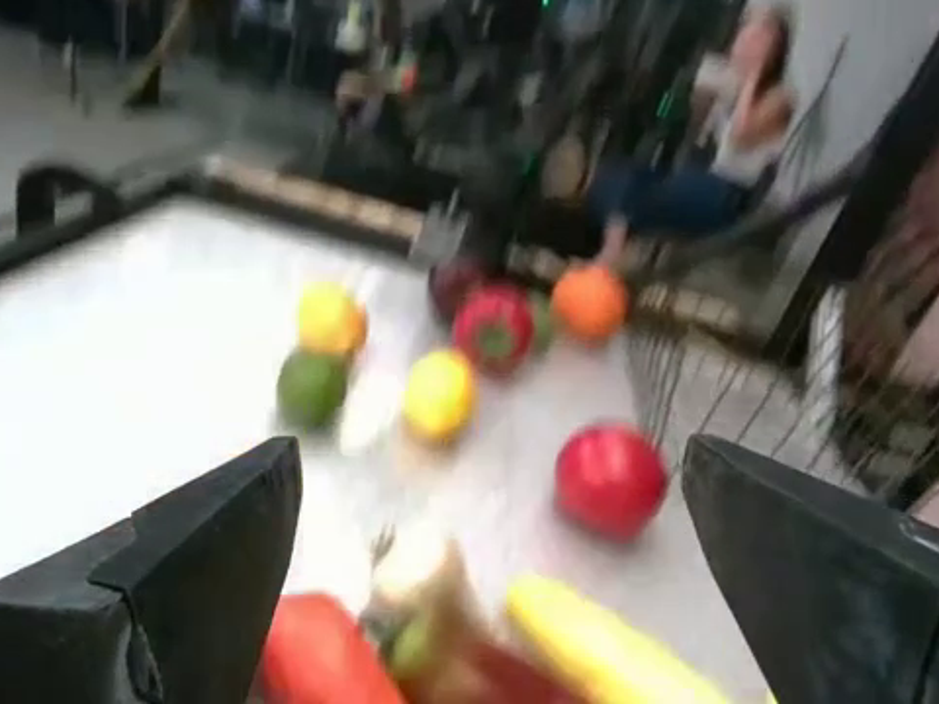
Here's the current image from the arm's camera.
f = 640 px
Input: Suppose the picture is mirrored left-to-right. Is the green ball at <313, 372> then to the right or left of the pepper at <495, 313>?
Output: right
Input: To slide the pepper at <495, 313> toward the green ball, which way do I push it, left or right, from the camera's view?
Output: left
